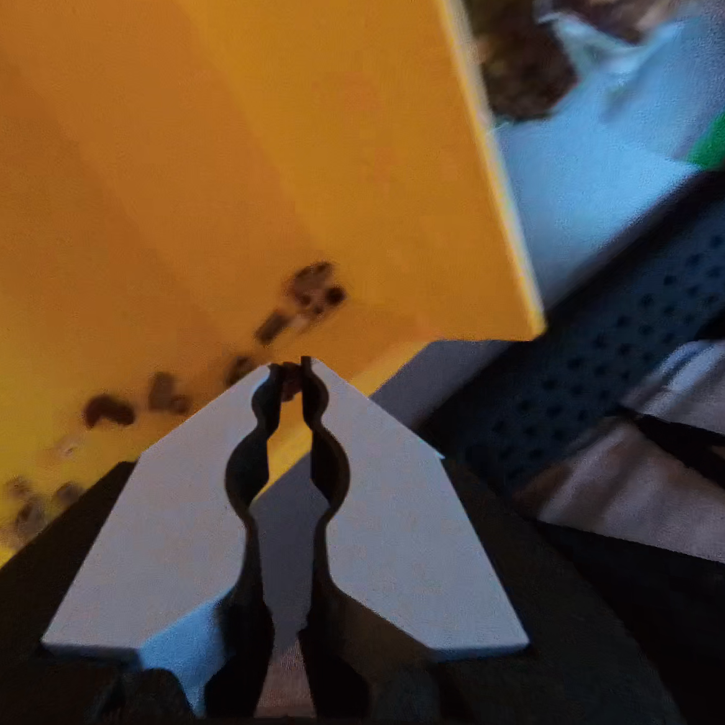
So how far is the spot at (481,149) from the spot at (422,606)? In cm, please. ~11.1 cm
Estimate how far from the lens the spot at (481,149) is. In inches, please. ~5.3 in
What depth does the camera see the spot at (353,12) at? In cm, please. ~13.0 cm
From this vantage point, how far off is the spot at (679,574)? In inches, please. ~12.3 in
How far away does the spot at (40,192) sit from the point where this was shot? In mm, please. ~165 mm
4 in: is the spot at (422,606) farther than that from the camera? no
